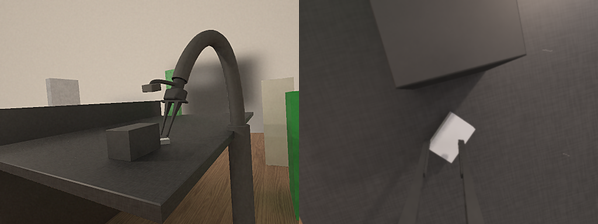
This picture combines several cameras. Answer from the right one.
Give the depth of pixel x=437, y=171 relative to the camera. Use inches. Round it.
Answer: 7 in
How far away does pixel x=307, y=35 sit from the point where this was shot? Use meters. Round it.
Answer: 0.16 m
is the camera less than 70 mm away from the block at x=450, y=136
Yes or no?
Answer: no
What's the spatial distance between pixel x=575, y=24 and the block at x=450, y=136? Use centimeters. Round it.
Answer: 18 cm
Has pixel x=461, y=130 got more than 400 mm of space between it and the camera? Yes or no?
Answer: no
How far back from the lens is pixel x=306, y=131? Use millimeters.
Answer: 170 mm
